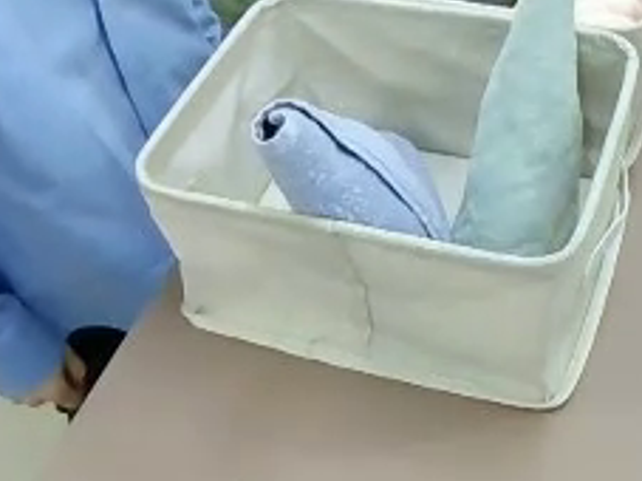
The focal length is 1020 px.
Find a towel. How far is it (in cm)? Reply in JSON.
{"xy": [521, 199], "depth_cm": 64.4}
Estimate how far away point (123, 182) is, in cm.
80.7
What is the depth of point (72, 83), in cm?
75.3
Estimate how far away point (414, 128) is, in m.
0.79
